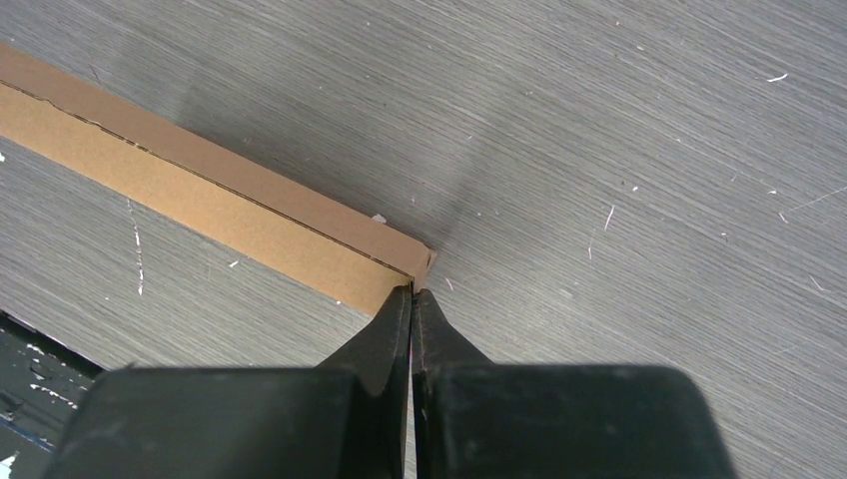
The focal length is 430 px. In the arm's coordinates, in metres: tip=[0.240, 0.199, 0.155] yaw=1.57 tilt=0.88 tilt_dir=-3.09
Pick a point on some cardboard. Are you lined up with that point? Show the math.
Cardboard: pixel (239, 204)
Going straight down, the gripper lands at: (428, 272)
Offset right in the image ≈ -0.059 m
Offset up in the image ≈ 0.033 m
Image right, in the arm's axes = (cos(yaw), sin(yaw)) = (cos(1.57), sin(1.57)) = (0.001, 1.000)
Image up, in the arm's axes = (-sin(yaw), cos(yaw)) = (-1.000, 0.001)
Move = offset right × image right + offset up × image up = -0.059 × (0.001, 1.000) + 0.033 × (-1.000, 0.001) = (-0.033, -0.059) m
New position = tip + move = (0.240, 0.199) + (-0.033, -0.059) = (0.207, 0.140) m
Distance to move = √((-0.033)² + (-0.059)²) = 0.068 m
Lined up (within 0.02 m)? 0.068 ≥ 0.02, so no
